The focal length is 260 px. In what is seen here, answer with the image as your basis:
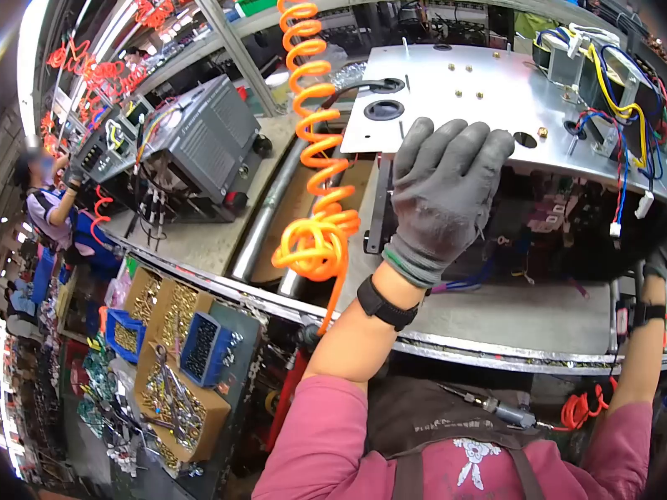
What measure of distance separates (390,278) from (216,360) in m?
0.39

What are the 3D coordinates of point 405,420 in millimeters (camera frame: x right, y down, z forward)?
(134, 318, 388)

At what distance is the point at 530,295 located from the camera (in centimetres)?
35.1

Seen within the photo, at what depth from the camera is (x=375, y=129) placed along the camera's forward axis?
8.65 inches

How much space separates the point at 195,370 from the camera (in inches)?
17.07

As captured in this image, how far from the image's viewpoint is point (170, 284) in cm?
55.2

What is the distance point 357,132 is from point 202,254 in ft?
1.90

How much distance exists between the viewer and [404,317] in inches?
10.01

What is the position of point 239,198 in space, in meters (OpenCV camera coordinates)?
(-0.236, -0.129, 0.607)

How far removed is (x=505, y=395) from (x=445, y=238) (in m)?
0.47

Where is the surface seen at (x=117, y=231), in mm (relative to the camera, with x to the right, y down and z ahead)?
(-1093, -95, 955)

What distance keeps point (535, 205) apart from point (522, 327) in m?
0.21

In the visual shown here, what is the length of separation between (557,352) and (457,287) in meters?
0.24

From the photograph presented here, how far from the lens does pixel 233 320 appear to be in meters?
0.49

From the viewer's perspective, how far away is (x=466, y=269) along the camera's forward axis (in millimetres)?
413

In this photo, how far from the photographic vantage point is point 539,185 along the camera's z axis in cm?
23.7

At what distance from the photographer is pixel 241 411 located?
0.42 metres

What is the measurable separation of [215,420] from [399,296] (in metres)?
0.41
